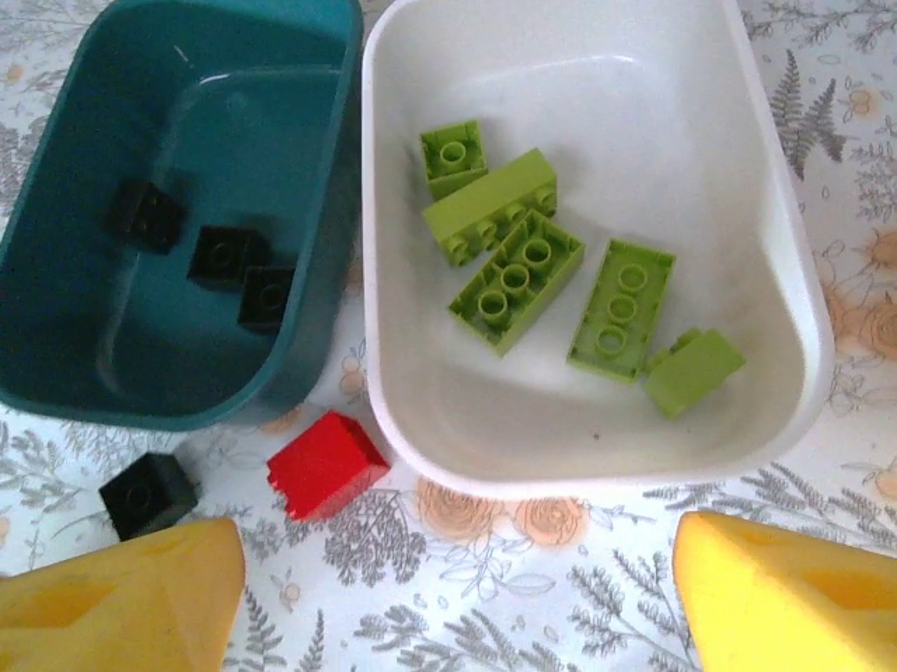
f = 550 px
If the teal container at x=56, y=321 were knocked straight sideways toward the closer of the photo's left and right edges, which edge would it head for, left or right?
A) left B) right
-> A
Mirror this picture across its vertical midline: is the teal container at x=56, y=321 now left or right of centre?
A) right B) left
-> A
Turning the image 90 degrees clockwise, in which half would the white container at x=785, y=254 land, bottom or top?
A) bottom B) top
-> A
